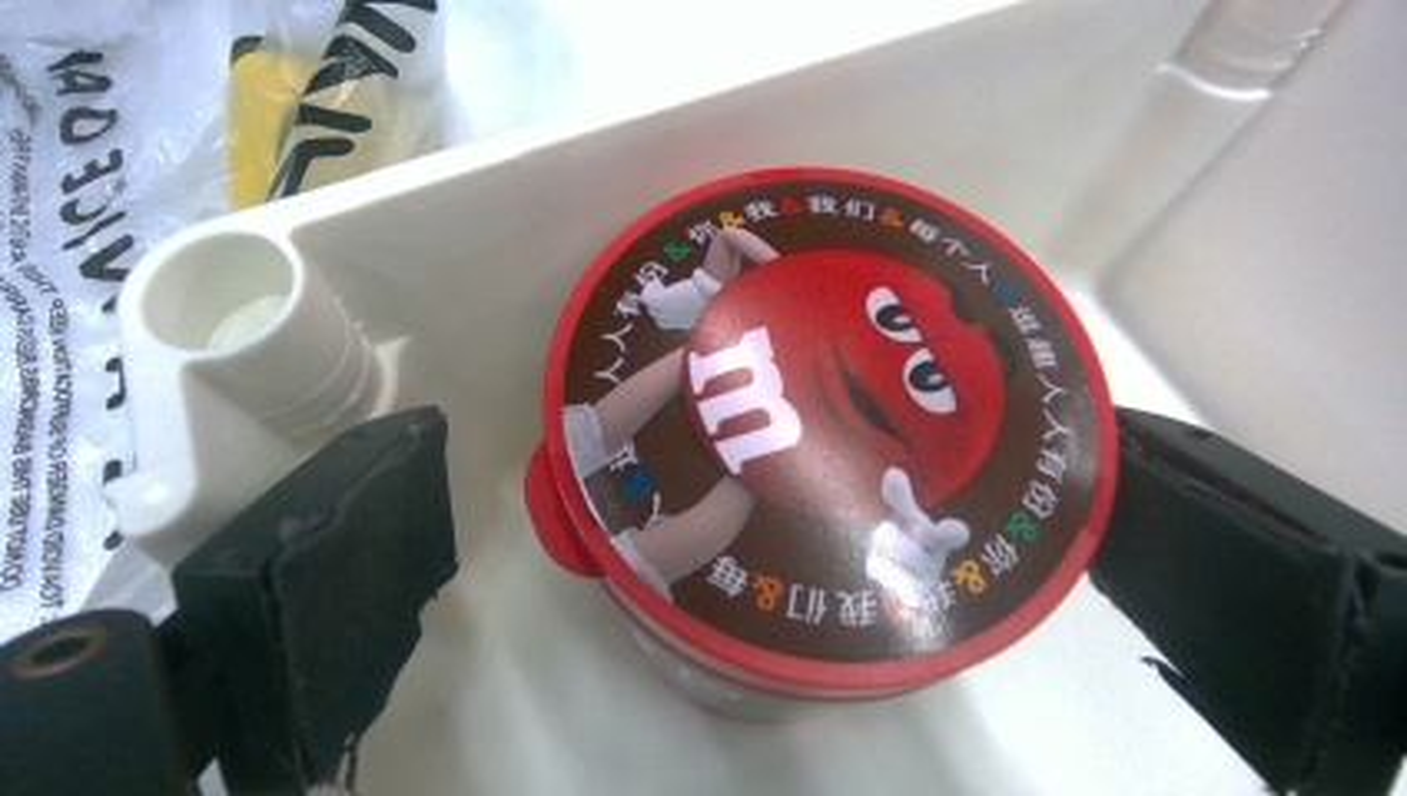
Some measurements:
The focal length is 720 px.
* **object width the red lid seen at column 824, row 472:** 6 centimetres
